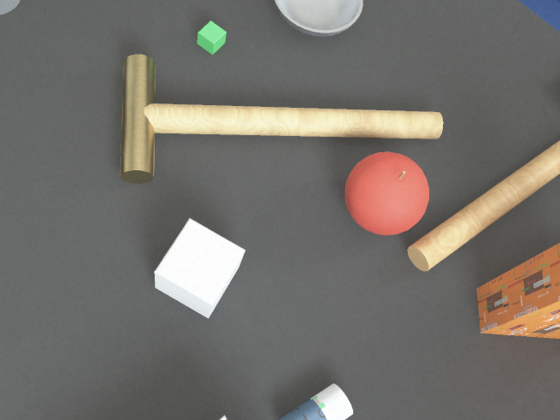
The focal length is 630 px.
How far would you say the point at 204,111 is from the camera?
20.82 inches

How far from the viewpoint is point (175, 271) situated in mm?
451

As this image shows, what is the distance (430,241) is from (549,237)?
129mm

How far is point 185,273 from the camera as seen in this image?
452 mm

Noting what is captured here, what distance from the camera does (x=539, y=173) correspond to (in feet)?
1.848

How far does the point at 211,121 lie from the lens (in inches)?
20.82

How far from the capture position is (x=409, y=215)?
1.626 feet

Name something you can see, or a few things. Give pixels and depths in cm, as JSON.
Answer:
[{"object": "battery", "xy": [315, 417], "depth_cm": 45.2}, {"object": "block", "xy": [198, 268], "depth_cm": 45.5}]

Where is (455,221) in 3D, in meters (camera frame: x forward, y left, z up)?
(0.533, -0.149, -0.010)

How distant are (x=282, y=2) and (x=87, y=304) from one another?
1.103 feet

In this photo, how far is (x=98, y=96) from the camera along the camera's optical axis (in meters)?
0.546

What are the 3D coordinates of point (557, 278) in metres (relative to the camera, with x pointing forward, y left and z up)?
(0.424, -0.187, -0.046)

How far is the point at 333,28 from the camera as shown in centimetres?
60.7
